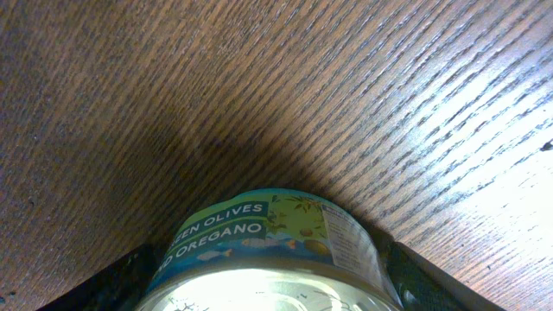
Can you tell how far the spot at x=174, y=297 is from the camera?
Judging by eye, the spot at x=174, y=297 is 6.4 centimeters from the camera.
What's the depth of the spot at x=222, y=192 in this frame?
Relative to the camera, the spot at x=222, y=192 sits at a depth of 8.8 centimeters.
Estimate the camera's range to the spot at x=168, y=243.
From the lens, the spot at x=168, y=243 is about 9.6 centimeters away.
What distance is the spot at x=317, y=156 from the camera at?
The distance between the lens and the spot at x=317, y=156 is 8.3 centimeters.
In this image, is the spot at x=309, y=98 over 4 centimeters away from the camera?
yes
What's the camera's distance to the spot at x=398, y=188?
The depth of the spot at x=398, y=188 is 8.7 centimeters.
